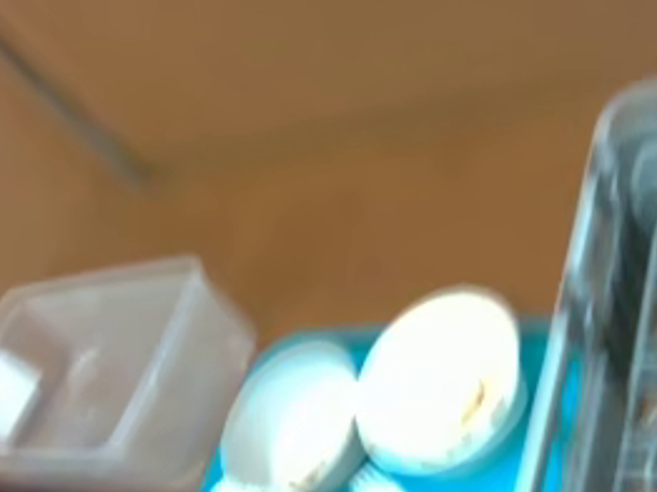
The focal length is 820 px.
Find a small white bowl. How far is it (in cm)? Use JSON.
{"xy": [442, 380], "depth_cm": 56.0}
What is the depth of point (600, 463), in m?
0.432
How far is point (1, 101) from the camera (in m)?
1.020
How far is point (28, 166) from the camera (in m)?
1.051
